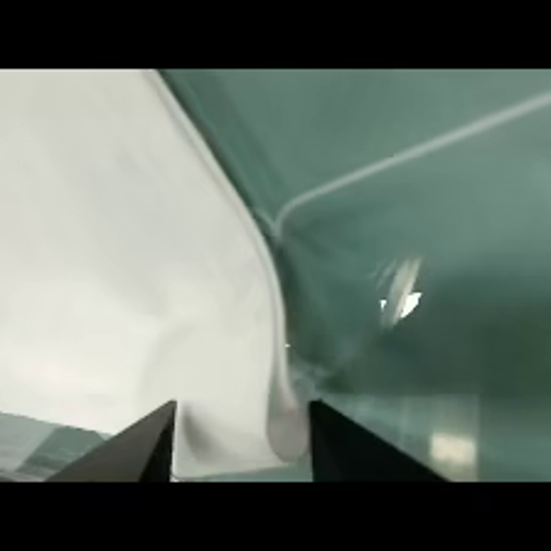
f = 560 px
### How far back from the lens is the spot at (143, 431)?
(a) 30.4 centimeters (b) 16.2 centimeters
(b)

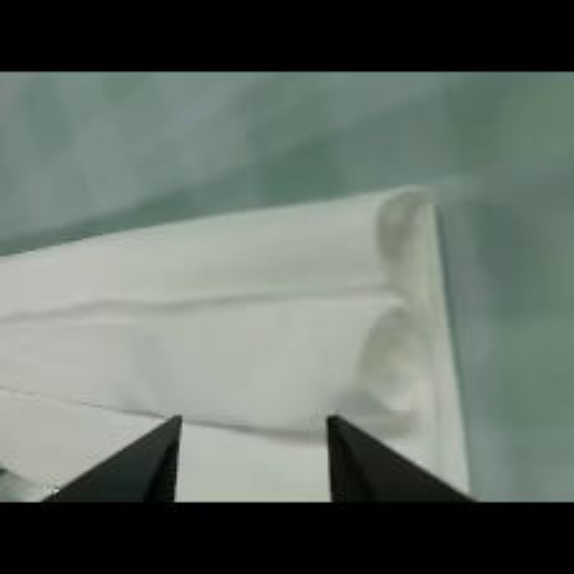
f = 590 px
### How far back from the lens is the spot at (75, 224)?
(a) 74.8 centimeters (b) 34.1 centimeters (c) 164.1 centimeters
(b)

